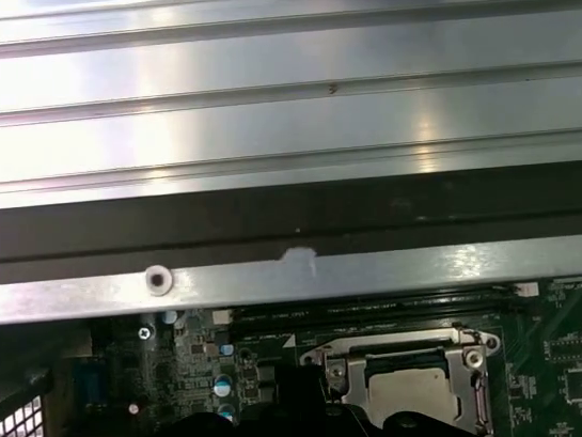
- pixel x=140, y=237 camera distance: 66 millimetres
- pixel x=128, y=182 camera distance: 242 millimetres
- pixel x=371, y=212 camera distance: 68 millimetres
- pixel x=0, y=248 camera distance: 65 millimetres
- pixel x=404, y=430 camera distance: 106 millimetres
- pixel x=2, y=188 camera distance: 236 millimetres
